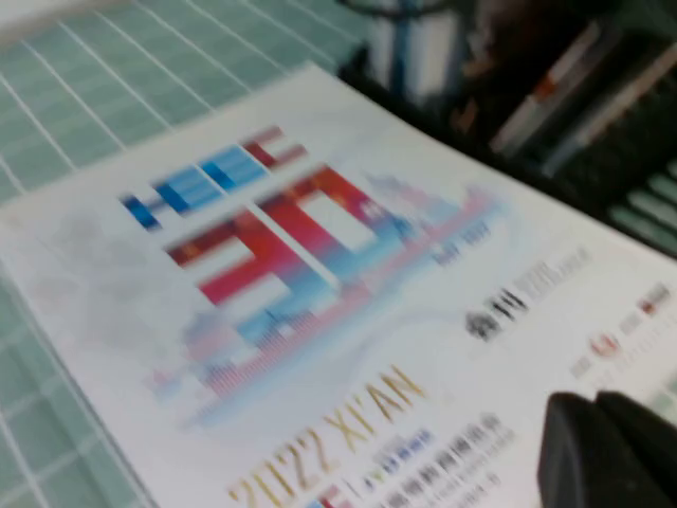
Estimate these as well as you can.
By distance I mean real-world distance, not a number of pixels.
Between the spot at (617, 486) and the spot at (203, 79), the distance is 50.9 centimetres.
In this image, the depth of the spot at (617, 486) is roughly 8.1 centimetres.
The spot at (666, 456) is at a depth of 8.9 centimetres.
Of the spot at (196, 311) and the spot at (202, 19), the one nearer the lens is the spot at (196, 311).
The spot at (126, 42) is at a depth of 58.3 centimetres.
